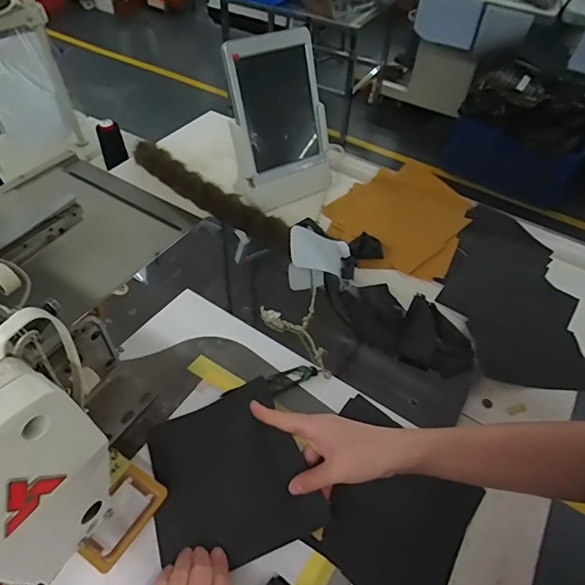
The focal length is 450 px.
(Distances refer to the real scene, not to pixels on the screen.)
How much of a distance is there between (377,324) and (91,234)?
1.476 ft

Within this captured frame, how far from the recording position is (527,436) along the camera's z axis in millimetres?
405

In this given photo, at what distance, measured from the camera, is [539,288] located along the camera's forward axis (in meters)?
0.673

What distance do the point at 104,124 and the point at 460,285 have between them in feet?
2.446

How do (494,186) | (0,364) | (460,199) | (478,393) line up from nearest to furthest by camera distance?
(0,364) → (478,393) → (460,199) → (494,186)

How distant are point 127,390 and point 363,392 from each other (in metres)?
0.263

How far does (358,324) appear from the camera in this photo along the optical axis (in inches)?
23.15

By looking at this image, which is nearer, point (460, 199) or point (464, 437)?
point (464, 437)

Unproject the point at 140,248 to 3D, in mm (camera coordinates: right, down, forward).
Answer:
(-231, -67, 681)

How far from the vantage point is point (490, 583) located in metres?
0.419

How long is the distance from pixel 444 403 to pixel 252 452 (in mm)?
238

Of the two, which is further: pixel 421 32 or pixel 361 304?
pixel 421 32

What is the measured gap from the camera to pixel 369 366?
0.549 meters

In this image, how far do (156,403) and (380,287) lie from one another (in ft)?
1.111

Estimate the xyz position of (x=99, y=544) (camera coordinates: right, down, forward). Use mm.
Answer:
(-173, 225, 402)

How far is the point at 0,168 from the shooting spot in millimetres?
905

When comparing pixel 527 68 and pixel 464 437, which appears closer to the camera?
pixel 464 437

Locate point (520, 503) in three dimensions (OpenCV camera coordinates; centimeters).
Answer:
(22.4, 20.7, 44.2)

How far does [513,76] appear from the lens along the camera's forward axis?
2.201 meters

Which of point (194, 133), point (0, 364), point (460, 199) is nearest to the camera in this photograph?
point (0, 364)

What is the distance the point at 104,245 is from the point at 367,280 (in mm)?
397

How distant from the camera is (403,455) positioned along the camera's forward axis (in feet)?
1.284

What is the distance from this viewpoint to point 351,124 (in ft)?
8.580
